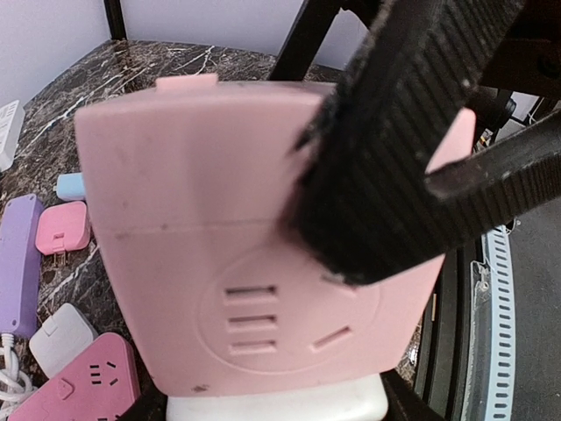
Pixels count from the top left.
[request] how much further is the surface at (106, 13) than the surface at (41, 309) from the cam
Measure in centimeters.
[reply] approximately 32.7 centimetres
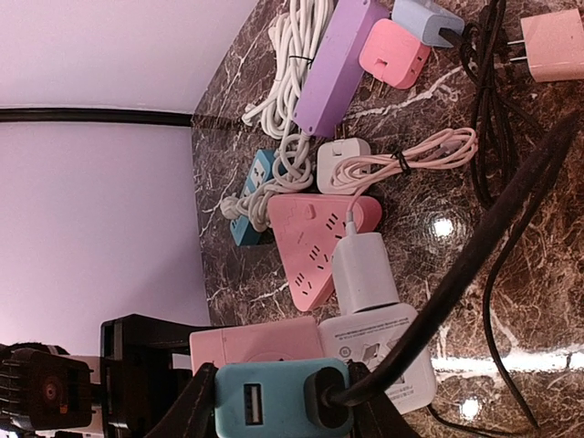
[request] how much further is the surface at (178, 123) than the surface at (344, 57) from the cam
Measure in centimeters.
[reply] approximately 60.0 centimetres
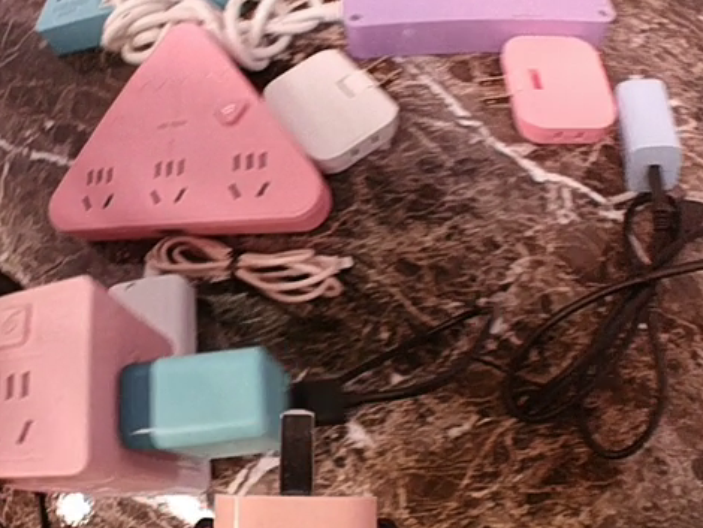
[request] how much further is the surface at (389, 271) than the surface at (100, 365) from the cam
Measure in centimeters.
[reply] approximately 11.9 centimetres
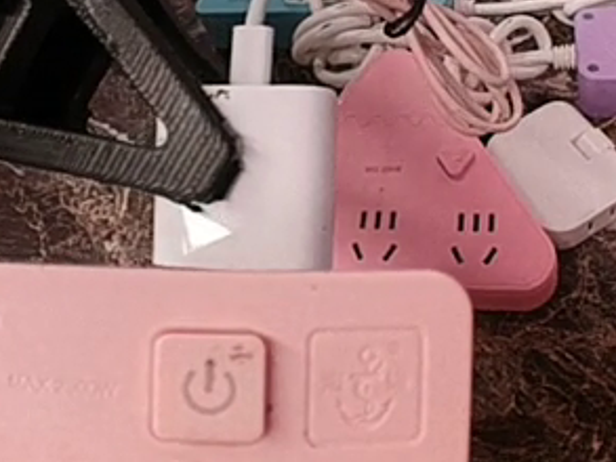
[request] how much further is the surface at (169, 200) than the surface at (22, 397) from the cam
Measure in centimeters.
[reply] approximately 8.9 centimetres
